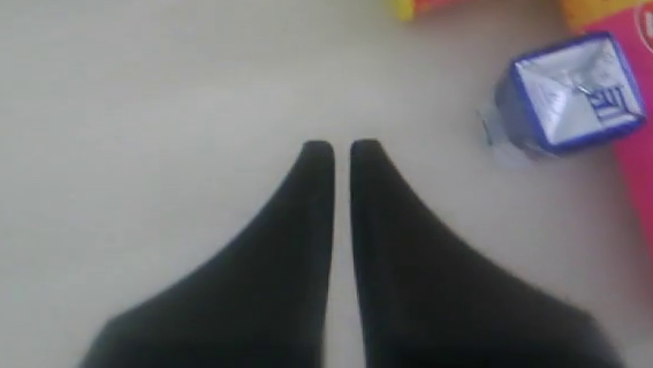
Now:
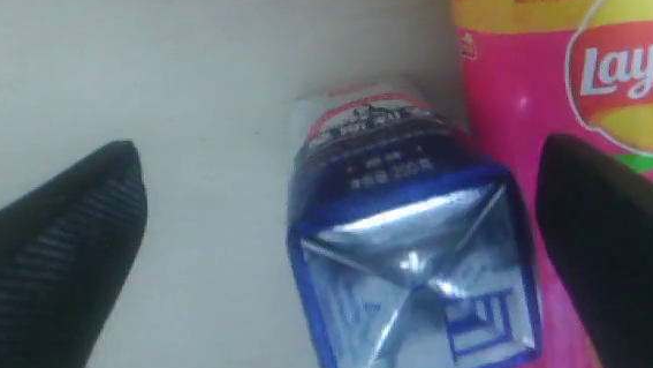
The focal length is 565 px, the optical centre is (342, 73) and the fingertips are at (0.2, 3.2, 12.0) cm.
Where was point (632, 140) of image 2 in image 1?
out of view
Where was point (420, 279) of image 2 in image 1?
[574, 86]
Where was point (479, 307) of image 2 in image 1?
[607, 95]
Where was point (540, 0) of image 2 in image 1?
out of view
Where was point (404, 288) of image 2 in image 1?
[567, 88]
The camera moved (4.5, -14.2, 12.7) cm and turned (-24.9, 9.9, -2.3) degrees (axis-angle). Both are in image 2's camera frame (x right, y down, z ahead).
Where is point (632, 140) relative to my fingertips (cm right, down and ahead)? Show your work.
Match in image 1: out of view, so can't triangulate
Depth ≈ 15.1 cm
Right of the camera = (x - centre x) * depth / focal length = (632 - 342) * 15.1 / 565 = 7.8 cm
Down from the camera = (y - centre y) * depth / focal length = (140 - 73) * 15.1 / 565 = 1.8 cm
From the fingertips = (right, down, depth) - fingertips = (7.8, 1.8, 15.1) - (0.2, 3.2, 12.0) = (7.6, -1.4, 3.1) cm
Between the fingers? no
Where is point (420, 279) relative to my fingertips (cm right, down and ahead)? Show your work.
Match in image 1: (574, 86)
Lens distortion: small
Without the rotation = (574, 86) rotated by (24.9, -9.9, 2.3) degrees = (484, -159)
Parallax in y = -159 - 279 = -438 px
Pixels from centre = -159 - 73 = -232 px
Depth = (focal length * move down - pixels from centre * move ahead) / parallax = (565 * (-14.2) - (-232) * 12.7) / (-438) = (-8023 - (-2946.4)) / (-438) = -5076.6 / (-438) = 11.6 cm
Right of the camera = (x - centre x) * depth / focal length = (420 - 342) * 11.6 / 565 = 1.6 cm
Down from the camera = (y - centre y) * depth / focal length = (279 - 73) * 11.6 / 565 = 4.2 cm
From the fingertips = (right, down, depth) - fingertips = (1.6, 4.2, 11.6) - (0.2, 3.2, 12.0) = (1.4, 1.0, -0.4) cm
Between the fingers? yes
